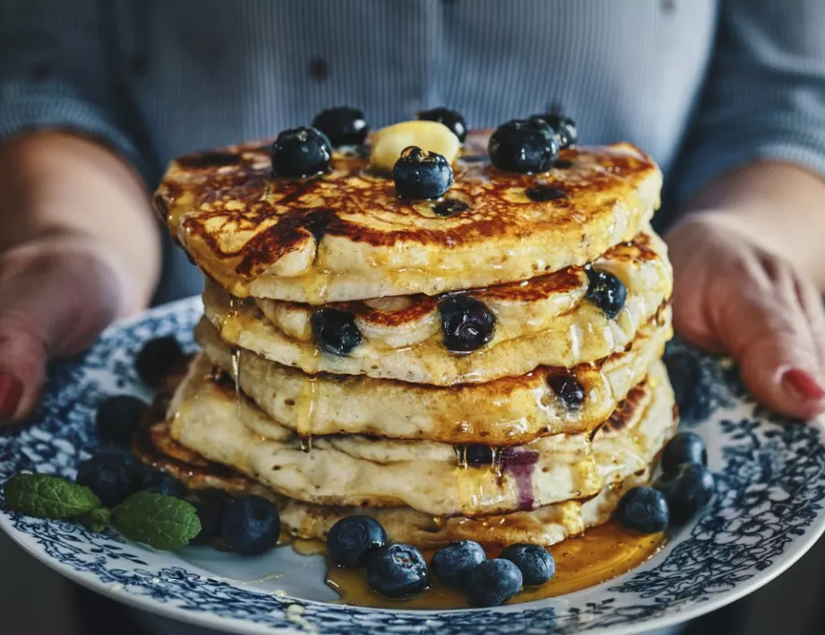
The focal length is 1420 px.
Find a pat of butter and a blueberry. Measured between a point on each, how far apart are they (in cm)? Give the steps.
Pat of butter: at (412, 137), depth ≈ 36.3 cm
Blueberry: at (523, 146), depth ≈ 35.5 cm
Offset across the image ≈ 2.8 cm
Depth offset = 36.3 − 35.5 = 0.8 cm
Total distance = √(offset across the image² + depth offset²) = √(2.8² + 0.8²) = 2.9 cm
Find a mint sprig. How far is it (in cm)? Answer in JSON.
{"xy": [157, 520], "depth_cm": 33.1}
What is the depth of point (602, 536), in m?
0.348
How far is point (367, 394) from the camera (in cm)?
33.3
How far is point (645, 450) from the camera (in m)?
0.363
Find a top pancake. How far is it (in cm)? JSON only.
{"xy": [395, 231], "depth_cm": 32.4}
